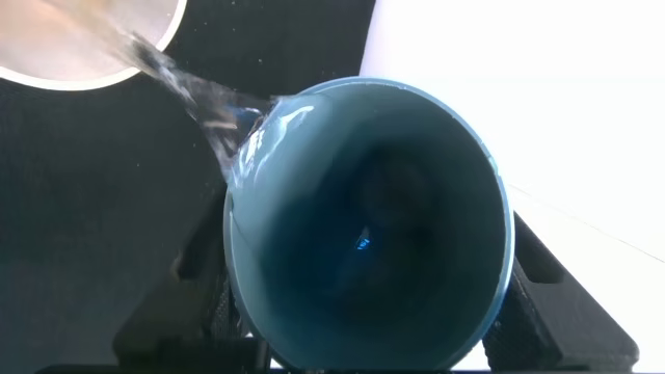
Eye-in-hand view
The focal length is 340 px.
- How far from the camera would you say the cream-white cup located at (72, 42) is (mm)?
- ~131 millimetres.
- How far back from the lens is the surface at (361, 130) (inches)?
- ~4.1 inches.
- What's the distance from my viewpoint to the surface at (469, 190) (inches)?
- ~3.6 inches.
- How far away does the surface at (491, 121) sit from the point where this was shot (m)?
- ~0.462 metres.
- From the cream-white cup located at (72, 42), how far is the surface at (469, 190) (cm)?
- ~15.6 centimetres.
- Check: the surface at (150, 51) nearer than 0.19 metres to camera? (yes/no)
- Yes.
